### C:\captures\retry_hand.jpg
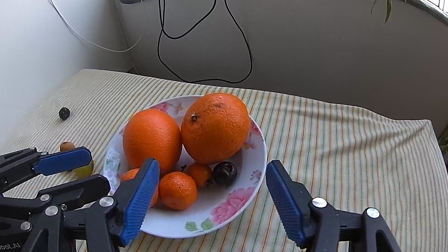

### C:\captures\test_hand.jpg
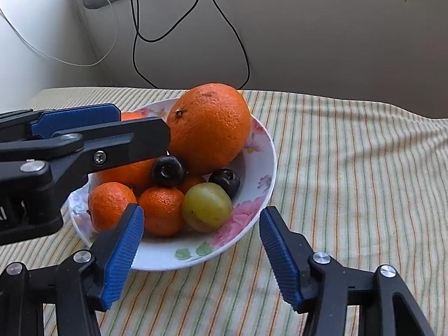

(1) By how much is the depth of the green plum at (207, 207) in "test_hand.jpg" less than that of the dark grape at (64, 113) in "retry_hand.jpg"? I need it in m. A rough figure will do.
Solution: 0.17 m
